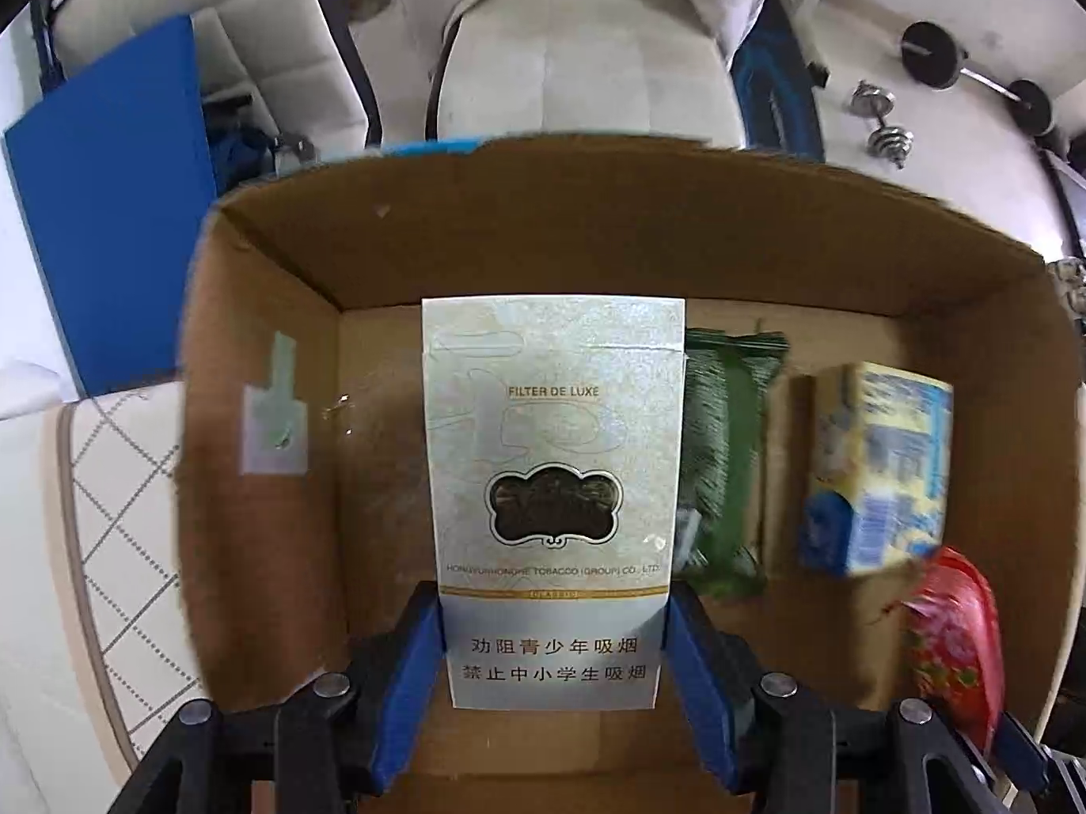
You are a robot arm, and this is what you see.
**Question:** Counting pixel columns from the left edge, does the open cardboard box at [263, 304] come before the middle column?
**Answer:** yes

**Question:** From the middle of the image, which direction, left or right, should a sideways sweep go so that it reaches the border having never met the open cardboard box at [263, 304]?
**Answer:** right

